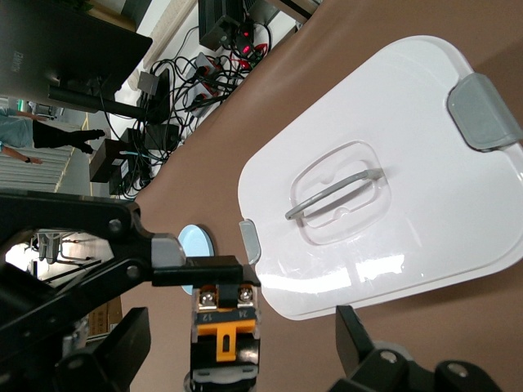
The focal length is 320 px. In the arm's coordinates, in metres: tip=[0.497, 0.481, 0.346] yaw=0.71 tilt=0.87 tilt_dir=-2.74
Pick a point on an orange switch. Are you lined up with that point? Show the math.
Orange switch: pixel (225, 326)
Going straight down, the gripper lands at: (242, 312)
Error right in the picture ≈ 0.013 m (measured in the arm's xy plane; from this camera angle, the point appears left of the landing spot)
Error up in the picture ≈ 0.000 m
Picture right, in the arm's axes = (cos(yaw), sin(yaw)) = (cos(0.71), sin(0.71)) = (0.758, 0.652)
Picture up, in the arm's axes = (-sin(yaw), cos(yaw)) = (-0.652, 0.758)
Move = error right × picture right + error up × picture up = 0.013 × (0.758, 0.652) + 0.000 × (-0.652, 0.758) = (0.010, 0.008) m
Goal = tip + move = (0.497, 0.481) + (0.010, 0.008) = (0.507, 0.489) m
Length of the move = √(0.010² + 0.008²) = 0.013 m
Lined up (within 0.02 m)? 0.013 < 0.02, so yes
